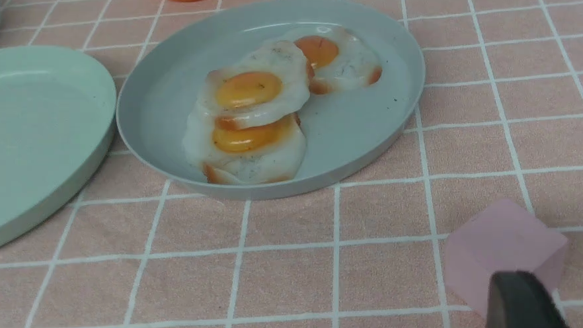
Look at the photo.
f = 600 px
(1) I want to know how far the pink block is from the camera. I need it in millimeters. A rough figure will do. Write numbers in words.
Solution: Two hundred twenty-eight millimetres
